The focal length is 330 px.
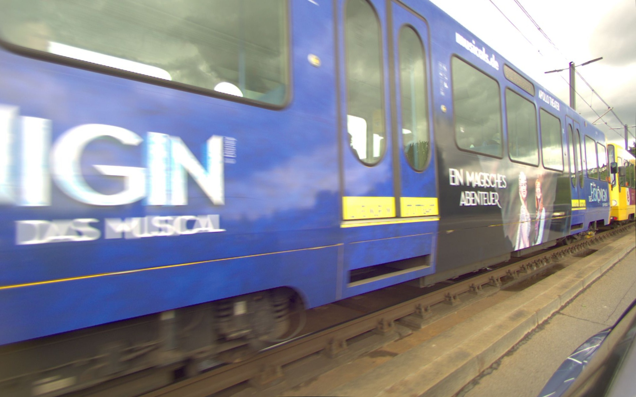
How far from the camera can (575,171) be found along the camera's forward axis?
318 inches

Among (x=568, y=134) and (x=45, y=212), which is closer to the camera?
(x=45, y=212)

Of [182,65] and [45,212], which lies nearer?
[45,212]

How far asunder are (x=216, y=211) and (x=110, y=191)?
0.51m

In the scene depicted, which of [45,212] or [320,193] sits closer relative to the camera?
[45,212]

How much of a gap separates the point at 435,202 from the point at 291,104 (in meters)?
1.88

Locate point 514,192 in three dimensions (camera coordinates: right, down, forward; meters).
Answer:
(3.00, -0.03, 4.91)

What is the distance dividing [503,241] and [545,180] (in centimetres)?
202

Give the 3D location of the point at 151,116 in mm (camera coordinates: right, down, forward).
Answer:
(-836, -390, 1695)

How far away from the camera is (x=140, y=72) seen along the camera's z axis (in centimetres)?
162

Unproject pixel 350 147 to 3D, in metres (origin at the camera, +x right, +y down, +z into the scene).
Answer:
(0.29, -0.35, 2.56)

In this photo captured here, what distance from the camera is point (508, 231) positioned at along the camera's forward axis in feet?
15.6

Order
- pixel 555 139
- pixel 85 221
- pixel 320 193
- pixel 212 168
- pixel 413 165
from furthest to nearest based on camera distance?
pixel 555 139
pixel 413 165
pixel 320 193
pixel 212 168
pixel 85 221

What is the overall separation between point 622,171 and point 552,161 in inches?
346

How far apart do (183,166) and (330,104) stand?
1214 millimetres

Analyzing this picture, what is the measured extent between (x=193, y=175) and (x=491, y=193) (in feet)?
12.6

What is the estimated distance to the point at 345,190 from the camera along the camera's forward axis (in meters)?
2.56

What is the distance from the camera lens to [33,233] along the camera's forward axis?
1.33 meters

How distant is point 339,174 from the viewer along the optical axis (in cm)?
256

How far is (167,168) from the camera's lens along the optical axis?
5.56ft

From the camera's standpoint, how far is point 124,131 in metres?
1.60

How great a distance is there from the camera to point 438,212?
3.36m

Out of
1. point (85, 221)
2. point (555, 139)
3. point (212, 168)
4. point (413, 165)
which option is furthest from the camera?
point (555, 139)
